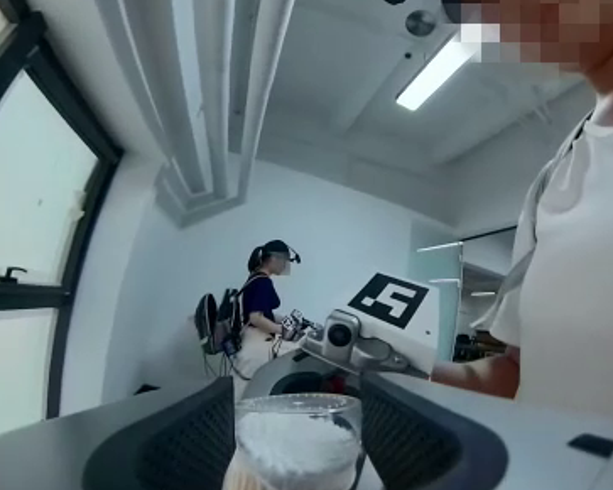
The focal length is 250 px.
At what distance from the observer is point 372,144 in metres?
3.06

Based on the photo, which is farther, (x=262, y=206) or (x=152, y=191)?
(x=262, y=206)

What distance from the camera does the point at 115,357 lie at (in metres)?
1.18

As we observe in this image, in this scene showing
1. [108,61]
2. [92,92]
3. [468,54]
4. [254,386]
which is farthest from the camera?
[468,54]

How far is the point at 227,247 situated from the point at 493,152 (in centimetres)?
326.6

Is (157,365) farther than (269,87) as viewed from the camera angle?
Yes

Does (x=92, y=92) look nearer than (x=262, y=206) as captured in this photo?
Yes

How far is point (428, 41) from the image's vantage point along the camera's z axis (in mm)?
1747

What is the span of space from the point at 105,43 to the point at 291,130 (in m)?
2.36

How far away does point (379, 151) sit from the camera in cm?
306.8

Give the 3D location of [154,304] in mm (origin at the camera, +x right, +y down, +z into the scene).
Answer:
(-1311, 517, 1967)

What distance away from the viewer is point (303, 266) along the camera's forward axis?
246.1 cm

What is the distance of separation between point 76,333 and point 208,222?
4.829ft

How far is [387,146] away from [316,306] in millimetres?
2213

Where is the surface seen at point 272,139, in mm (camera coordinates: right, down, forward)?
(-362, -1162, 2681)

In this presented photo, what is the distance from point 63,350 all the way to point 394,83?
133.88 inches

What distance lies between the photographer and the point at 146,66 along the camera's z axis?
86.2 centimetres

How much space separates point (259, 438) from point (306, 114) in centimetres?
323.1

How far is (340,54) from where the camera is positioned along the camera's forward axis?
201.5 cm

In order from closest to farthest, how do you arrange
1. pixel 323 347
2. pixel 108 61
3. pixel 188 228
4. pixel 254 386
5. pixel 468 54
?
pixel 254 386
pixel 323 347
pixel 108 61
pixel 468 54
pixel 188 228

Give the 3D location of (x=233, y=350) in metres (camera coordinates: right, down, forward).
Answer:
(-0.463, 0.680, 1.528)

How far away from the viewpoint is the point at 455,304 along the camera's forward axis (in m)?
2.86

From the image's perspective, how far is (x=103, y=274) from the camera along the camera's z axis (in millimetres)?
1125
